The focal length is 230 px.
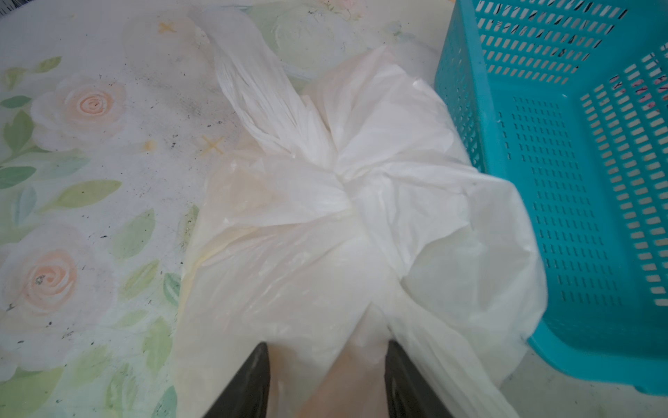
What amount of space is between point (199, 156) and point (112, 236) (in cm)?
10.4

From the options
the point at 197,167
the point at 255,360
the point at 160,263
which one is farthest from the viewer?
the point at 197,167

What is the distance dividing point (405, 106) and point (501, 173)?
0.078 metres

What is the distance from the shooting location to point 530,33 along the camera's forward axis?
0.279 m

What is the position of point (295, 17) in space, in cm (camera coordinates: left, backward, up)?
(4.6, -33.6, 27.4)

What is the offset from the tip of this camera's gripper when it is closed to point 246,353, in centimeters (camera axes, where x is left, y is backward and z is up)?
(3.2, -0.2, 0.0)

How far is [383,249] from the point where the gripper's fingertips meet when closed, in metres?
0.047

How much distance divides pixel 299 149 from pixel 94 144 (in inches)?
10.24

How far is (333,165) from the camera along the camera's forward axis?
0.117 m

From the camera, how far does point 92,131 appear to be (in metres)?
0.247

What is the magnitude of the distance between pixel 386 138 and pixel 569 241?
0.919 feet

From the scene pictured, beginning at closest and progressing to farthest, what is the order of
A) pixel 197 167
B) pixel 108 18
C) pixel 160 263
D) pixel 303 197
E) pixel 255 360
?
1. pixel 255 360
2. pixel 303 197
3. pixel 160 263
4. pixel 197 167
5. pixel 108 18

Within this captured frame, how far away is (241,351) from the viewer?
97mm

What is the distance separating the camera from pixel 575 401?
20.9cm

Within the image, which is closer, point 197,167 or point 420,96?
point 420,96

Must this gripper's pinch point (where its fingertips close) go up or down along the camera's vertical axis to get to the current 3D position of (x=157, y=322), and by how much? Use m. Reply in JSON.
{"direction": "down", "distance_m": 0.029}

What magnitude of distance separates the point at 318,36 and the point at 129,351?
39.7 centimetres

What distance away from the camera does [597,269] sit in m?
0.249

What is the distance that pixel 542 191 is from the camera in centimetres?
27.5

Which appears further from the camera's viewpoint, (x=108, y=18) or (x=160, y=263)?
(x=108, y=18)

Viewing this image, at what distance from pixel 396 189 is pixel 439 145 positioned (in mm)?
39

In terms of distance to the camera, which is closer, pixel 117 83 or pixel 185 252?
pixel 185 252

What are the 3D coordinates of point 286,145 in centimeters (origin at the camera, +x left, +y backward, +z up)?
(2.2, -12.5, 3.8)

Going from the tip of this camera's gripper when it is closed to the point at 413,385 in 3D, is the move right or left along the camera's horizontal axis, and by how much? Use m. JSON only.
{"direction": "right", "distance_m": 0.026}

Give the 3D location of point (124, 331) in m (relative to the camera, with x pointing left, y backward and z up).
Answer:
(0.167, -0.193, -0.084)

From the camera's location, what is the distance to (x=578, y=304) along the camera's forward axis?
234 millimetres

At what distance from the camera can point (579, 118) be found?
31.3 centimetres
